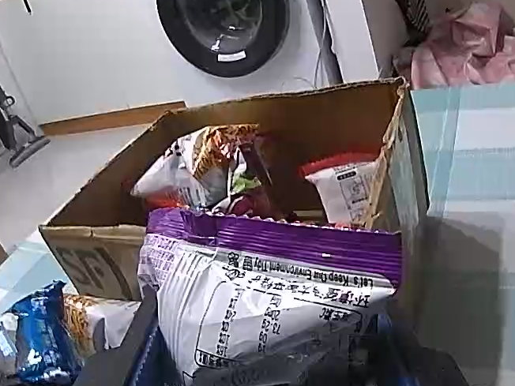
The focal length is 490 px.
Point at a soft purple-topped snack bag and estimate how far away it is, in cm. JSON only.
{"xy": [270, 312], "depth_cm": 9.3}
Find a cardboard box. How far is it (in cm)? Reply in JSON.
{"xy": [95, 237], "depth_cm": 26.9}
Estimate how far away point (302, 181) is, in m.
0.38
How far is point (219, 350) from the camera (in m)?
0.09
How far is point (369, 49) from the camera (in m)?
1.79
